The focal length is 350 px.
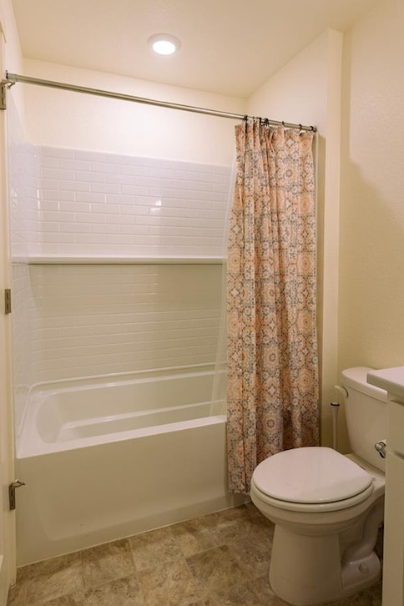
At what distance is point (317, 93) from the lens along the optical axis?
5.88 ft

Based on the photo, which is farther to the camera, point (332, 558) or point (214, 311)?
point (214, 311)

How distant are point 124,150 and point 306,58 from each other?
1254 mm

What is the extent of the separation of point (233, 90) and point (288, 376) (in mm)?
2001

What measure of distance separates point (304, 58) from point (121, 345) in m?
2.10

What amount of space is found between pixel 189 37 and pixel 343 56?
0.82 metres

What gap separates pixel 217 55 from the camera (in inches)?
76.0

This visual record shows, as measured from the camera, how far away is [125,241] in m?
2.37

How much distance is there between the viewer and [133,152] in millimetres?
2325

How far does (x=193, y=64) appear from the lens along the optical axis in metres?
2.03

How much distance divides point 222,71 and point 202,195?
81 cm

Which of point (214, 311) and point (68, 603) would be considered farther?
point (214, 311)

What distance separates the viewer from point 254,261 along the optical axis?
173 cm

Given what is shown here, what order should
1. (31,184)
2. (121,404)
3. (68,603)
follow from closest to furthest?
(68,603) → (31,184) → (121,404)

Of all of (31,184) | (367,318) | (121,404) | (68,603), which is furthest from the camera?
(121,404)

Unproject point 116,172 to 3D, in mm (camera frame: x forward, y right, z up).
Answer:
(2287, -581, 893)

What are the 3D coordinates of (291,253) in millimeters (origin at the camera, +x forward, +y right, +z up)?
(1787, 467, 265)

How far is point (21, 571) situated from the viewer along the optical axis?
58.7 inches

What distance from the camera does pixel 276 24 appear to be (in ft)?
5.44

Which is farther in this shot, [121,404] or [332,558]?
[121,404]

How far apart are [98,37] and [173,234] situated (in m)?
1.24

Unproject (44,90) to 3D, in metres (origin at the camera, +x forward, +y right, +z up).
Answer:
(2.06, -0.98, 1.33)

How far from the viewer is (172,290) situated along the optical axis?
2516 mm
